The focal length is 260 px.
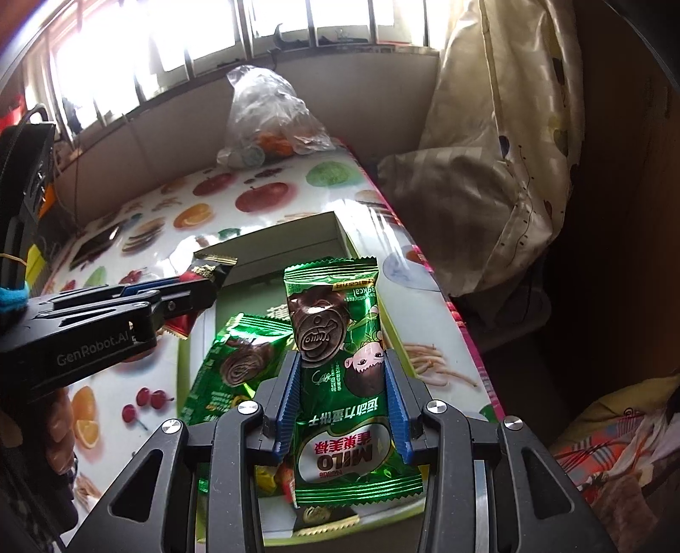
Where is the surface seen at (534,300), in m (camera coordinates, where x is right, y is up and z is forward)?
(0.474, -0.027, 0.505)

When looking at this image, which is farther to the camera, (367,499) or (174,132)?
(174,132)

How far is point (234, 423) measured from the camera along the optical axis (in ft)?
0.222

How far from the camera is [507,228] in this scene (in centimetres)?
41.8

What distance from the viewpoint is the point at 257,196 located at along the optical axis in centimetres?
35.7

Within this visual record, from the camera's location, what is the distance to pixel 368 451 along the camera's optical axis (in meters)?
0.092

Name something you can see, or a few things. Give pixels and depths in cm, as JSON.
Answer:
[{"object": "box", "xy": [298, 251], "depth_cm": 25.6}, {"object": "green Milo biscuit packet", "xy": [340, 383], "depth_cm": 11.0}]

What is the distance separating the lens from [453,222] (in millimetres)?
480

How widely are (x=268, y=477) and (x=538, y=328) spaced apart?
70.7 cm

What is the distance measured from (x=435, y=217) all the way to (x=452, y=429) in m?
0.506

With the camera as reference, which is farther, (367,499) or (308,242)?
(308,242)

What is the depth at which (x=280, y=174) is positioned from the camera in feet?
1.313

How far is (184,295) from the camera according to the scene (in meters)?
0.124

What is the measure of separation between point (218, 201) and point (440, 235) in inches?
16.85

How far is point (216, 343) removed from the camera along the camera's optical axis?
158mm

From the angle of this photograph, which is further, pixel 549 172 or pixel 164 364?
pixel 549 172

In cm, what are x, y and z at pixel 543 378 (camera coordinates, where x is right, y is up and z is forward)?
(58.8, -25.6, 54.7)

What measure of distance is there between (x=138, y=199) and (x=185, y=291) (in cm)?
56.6
